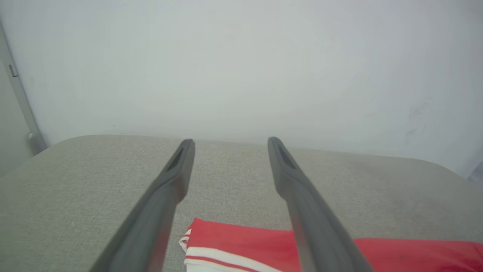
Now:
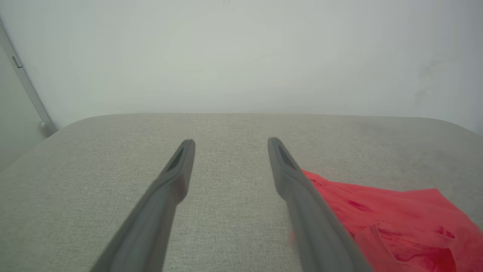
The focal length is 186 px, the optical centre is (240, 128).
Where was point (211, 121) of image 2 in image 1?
[209, 151]
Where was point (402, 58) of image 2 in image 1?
[393, 99]
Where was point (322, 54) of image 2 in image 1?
[319, 91]
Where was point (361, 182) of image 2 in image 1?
[357, 231]
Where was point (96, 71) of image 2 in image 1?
[94, 88]
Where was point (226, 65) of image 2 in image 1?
[227, 94]
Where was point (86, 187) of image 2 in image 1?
[73, 223]
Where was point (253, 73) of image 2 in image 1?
[252, 103]
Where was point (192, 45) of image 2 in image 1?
[195, 72]
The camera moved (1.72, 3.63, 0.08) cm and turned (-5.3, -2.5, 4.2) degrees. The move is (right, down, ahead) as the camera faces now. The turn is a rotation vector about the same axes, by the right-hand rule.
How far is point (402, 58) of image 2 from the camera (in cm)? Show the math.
Match in image 1: (393, 99)
Lens distortion: too large to triangulate
Depth by eye ~ 61.5 cm
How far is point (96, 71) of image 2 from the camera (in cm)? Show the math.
Match in image 1: (94, 88)
Lens distortion: small
Without the rotation = (94, 88) rotated by (5.3, 2.5, -4.2) degrees = (101, 82)
Disparity in y = 82 - 71 = 11 px
Pixels from centre = 82 - 128 = -46 px
Depth = (focal length * move down - pixels from centre * move ahead) / disparity = (186 * 3.63 - (-46) * 0.08) / 11 = (675.18 - (-3.68)) / 11 = 678.86 / 11 = 61.7 cm
